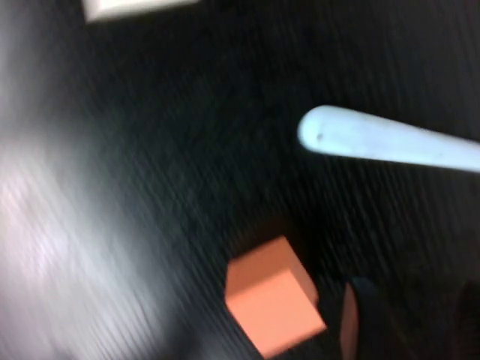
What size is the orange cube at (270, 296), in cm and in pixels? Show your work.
Actual size: about 5.4 cm
Edge pixels: (248, 253), (295, 343)
Apparent size = sqrt((295 - 248)^2 + (343 - 253)^2) = 102 px
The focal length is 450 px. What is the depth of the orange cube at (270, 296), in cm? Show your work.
Depth = focal length * actual size / apparent size = 450 * 5.4 / 102 = 23.8 cm
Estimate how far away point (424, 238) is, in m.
0.259
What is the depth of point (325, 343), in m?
0.282
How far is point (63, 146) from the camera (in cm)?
24.3
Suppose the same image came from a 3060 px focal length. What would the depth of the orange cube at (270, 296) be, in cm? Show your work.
Depth = focal length * actual size / apparent size = 3060 * 5.4 / 102 = 162.0 cm
